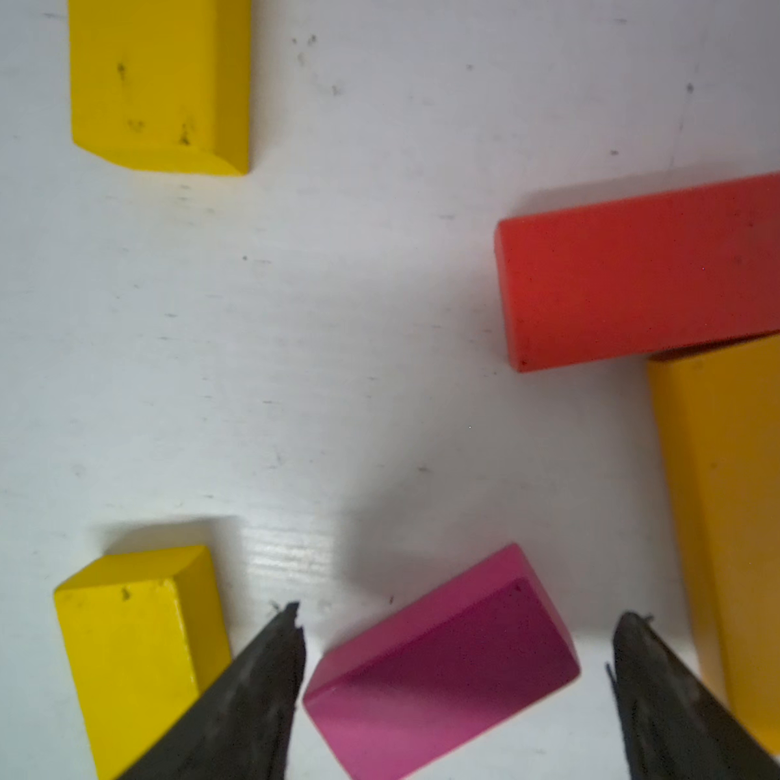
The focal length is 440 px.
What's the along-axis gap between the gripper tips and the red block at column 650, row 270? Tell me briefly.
28 mm or so.
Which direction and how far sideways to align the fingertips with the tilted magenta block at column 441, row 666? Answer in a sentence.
It's 6 mm left.
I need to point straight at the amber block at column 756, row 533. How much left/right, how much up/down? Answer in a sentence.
Move 63 mm right and 19 mm up.
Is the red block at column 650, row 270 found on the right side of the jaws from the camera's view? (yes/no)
Yes
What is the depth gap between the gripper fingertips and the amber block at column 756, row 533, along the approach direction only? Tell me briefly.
Something like 11 mm.
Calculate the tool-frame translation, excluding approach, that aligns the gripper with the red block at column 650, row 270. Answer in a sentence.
It's 37 mm right and 68 mm up.
